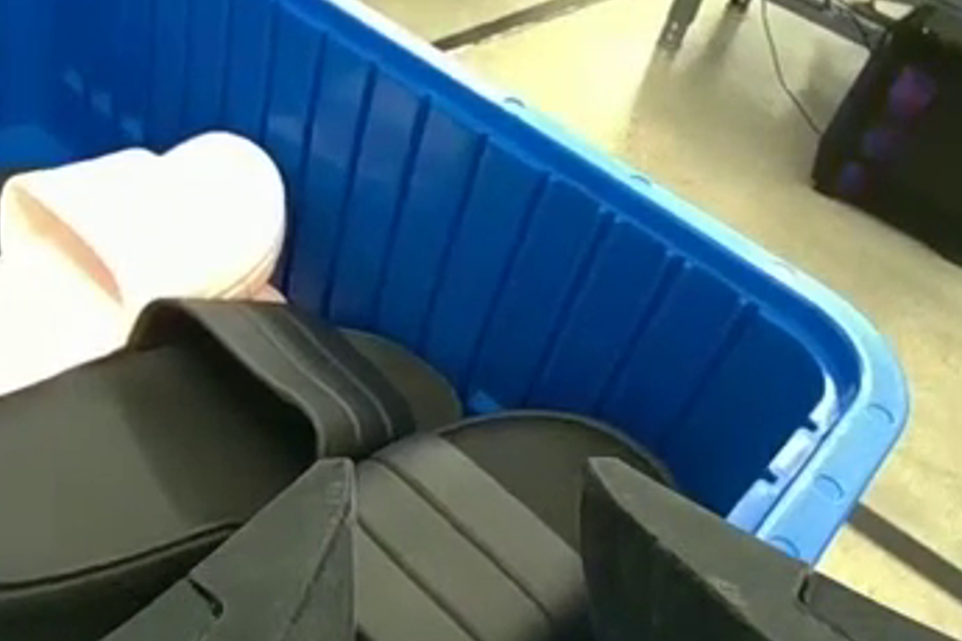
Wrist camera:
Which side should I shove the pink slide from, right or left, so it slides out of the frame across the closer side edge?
right
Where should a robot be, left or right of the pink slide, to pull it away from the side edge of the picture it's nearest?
right
